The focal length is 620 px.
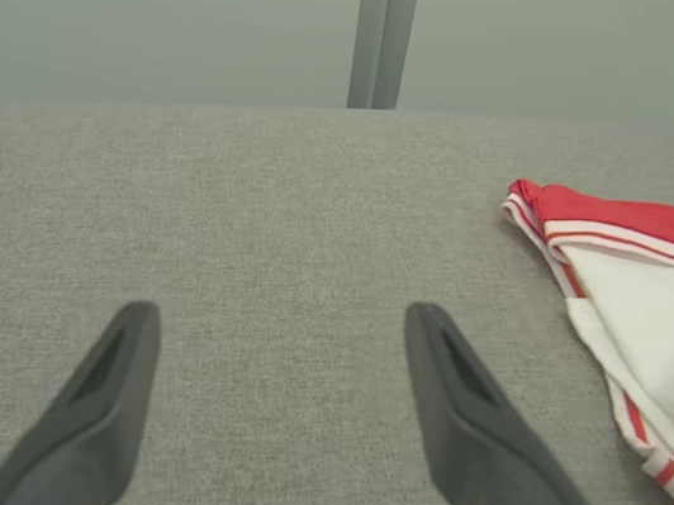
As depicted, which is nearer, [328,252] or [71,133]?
[328,252]

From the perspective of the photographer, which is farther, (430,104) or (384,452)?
(430,104)

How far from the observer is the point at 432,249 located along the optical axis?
0.30 metres

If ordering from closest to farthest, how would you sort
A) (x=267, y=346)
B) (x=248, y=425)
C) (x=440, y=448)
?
1. (x=440, y=448)
2. (x=248, y=425)
3. (x=267, y=346)

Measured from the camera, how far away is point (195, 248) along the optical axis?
11.09 inches

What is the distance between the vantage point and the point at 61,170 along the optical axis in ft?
1.07

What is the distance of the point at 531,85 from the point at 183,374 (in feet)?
2.40

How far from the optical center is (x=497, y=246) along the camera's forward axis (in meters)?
0.31

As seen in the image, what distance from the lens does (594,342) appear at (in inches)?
10.22

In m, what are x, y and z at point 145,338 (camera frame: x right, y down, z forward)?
(-0.029, 0.013, 0.091)

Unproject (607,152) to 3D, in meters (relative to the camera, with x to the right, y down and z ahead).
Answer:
(0.180, -0.067, 0.440)

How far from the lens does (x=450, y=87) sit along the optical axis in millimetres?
819

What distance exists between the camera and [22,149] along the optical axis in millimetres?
346

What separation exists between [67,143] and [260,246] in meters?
0.16

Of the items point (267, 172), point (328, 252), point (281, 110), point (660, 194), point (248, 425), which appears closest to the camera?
point (248, 425)

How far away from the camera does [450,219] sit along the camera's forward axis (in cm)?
32.9

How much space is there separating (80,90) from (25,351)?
58.8 centimetres

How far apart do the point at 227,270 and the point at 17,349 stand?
9.3 cm

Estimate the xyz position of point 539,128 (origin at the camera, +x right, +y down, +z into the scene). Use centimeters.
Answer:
(14.5, -9.0, 47.3)

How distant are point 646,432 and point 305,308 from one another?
132 mm

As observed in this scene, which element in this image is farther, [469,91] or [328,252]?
[469,91]

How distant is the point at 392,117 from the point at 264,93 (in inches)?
13.48

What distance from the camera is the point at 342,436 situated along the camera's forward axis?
0.21 metres
